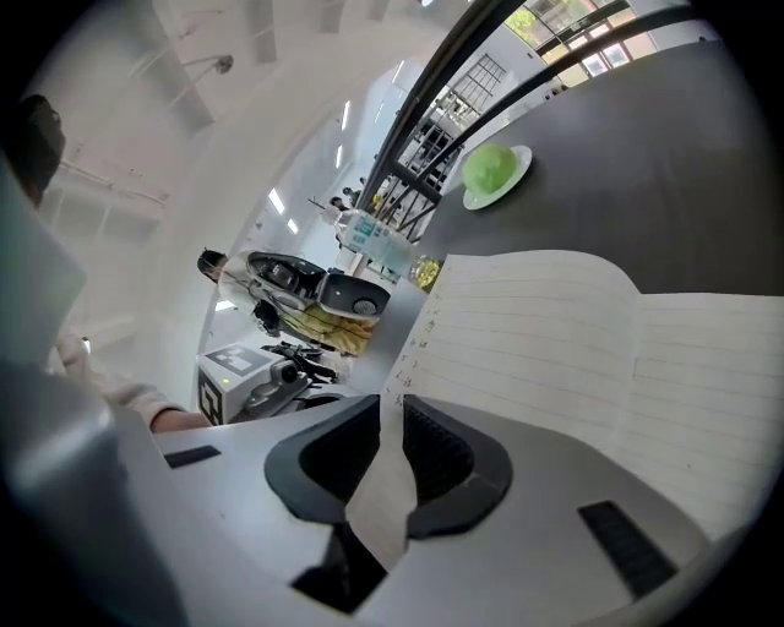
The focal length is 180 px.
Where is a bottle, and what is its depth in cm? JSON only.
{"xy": [365, 235], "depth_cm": 27.2}
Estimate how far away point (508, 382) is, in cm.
13.6
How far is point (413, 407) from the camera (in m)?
0.099
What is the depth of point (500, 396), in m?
0.137
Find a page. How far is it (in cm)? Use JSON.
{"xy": [529, 338], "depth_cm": 13.6}
